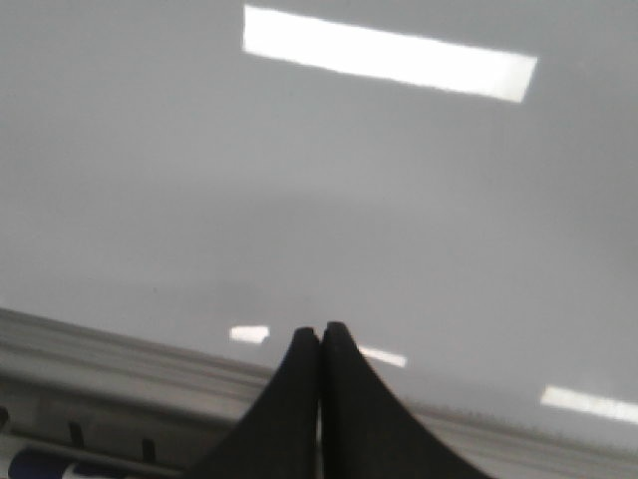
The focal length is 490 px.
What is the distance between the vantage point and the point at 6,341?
0.495 feet

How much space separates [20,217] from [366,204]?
115 millimetres

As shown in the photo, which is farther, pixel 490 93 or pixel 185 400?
pixel 490 93

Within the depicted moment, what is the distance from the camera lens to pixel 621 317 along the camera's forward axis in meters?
0.168

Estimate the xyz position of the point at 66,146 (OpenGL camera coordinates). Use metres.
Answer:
(-0.087, 0.028, -0.166)

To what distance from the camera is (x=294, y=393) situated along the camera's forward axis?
84 mm

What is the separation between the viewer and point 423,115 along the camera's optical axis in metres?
0.169

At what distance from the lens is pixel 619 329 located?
0.551ft

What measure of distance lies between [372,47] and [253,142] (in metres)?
0.053

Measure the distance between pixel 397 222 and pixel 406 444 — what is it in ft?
0.340

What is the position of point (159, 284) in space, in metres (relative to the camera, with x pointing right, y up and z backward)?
(-0.054, -0.018, -0.161)

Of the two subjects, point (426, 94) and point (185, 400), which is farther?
point (426, 94)

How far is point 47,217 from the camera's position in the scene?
6.42 inches

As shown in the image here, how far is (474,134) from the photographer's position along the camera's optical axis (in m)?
0.169

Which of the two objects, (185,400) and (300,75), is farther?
(300,75)

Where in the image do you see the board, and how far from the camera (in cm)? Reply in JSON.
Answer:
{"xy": [349, 200], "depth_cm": 16.6}

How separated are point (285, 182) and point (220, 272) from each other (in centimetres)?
3.7

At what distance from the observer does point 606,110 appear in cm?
17.0
